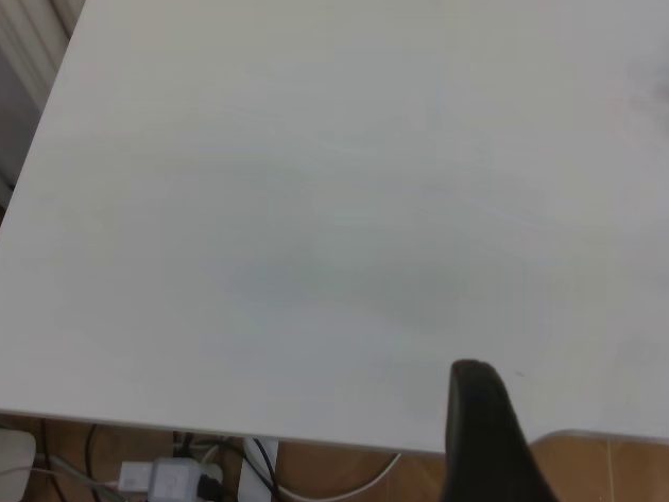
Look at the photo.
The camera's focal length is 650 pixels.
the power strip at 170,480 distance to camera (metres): 1.106
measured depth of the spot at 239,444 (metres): 1.257
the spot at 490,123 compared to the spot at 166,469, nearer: spot at 490,123
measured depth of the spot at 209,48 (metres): 0.620
